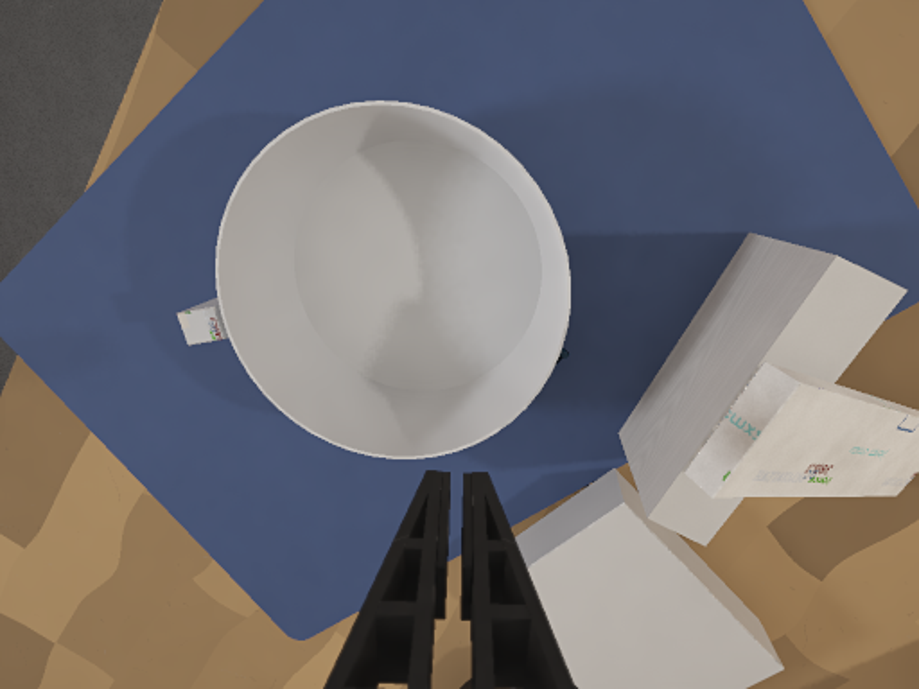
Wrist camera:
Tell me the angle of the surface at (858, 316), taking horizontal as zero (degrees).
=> 0°.
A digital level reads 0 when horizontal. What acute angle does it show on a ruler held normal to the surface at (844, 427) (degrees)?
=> 53°.
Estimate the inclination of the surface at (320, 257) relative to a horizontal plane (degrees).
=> 0°.
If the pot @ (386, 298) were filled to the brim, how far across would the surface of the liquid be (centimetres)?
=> 16.7 cm.
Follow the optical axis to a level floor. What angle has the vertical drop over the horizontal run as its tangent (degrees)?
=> 71°.
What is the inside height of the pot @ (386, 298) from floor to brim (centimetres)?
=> 6.3 cm.
